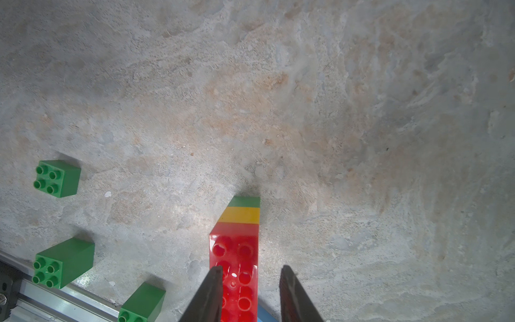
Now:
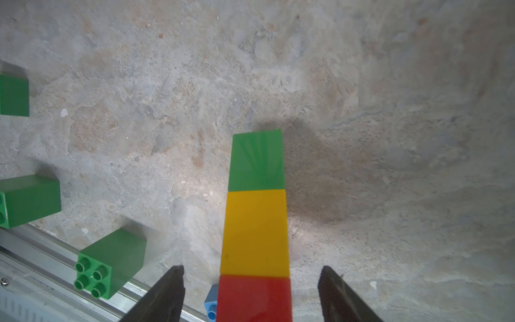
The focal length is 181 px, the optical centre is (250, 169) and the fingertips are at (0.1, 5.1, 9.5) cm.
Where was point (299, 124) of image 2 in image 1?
[281, 218]
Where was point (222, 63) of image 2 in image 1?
[233, 176]
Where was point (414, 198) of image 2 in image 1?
[350, 267]
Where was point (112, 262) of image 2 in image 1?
[146, 314]
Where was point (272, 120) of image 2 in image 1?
[264, 214]
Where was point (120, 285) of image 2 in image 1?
out of view
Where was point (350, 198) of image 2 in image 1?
[313, 265]
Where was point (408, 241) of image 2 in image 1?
[348, 294]
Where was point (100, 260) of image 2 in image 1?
[137, 313]
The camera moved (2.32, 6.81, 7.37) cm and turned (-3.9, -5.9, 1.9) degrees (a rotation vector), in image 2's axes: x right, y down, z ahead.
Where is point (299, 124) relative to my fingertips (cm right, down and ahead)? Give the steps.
Match in image 1: (281, 218)
Lens distortion: small, but non-square pixels can throw off triangulation
Depth by eye ≈ 13.5 cm
Right of the camera ≈ 3.6 cm
Down from the camera ≈ -3.1 cm
From the fingertips = (right, down, depth) - fingertips = (3.6, -3.1, 13.5) - (0.1, 5.1, 9.5) = (3.5, -8.2, 4.0) cm
Between the fingers? no
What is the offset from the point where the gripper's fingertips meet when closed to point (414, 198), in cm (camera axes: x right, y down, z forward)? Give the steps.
Match in image 1: (350, 267)
Lens distortion: small, but non-square pixels can throw off triangulation
Depth by eye ≈ 12.9 cm
Right of the camera ≈ 11.8 cm
Down from the camera ≈ 1.9 cm
From the fingertips = (right, down, depth) - fingertips = (11.8, 1.9, 12.9) - (0.1, 5.1, 9.5) = (11.7, -3.2, 3.4) cm
Between the fingers? no
